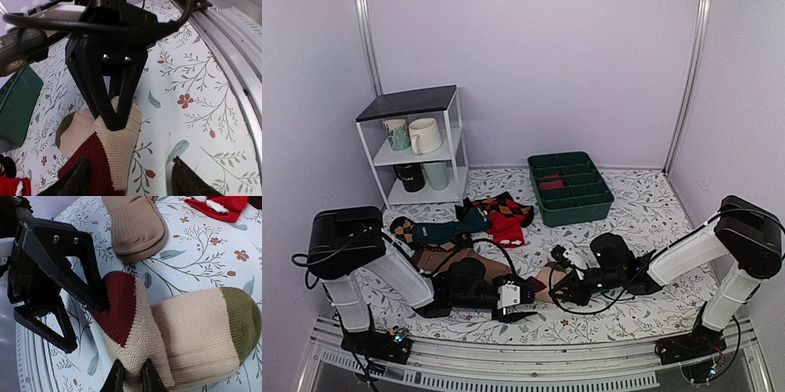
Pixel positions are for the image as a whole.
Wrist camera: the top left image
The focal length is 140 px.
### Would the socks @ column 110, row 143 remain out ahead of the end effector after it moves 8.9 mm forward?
yep

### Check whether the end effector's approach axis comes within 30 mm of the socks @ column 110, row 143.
yep

